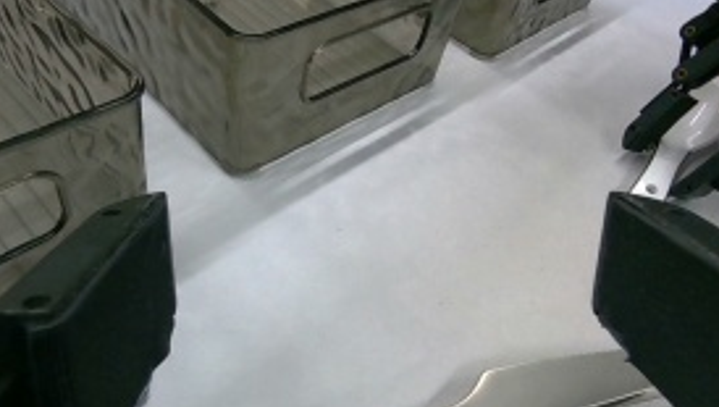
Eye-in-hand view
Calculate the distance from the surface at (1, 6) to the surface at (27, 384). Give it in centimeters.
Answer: 24 centimetres.
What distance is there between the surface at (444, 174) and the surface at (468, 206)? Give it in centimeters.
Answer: 2 centimetres.
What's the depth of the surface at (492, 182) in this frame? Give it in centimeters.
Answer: 29 centimetres.
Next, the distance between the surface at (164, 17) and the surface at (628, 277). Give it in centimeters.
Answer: 21 centimetres.
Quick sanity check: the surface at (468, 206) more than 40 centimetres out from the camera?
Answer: No.
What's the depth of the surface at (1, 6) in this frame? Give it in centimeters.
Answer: 24 centimetres.
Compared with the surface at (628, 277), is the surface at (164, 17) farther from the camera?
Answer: Yes.
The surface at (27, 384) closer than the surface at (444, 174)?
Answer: Yes.
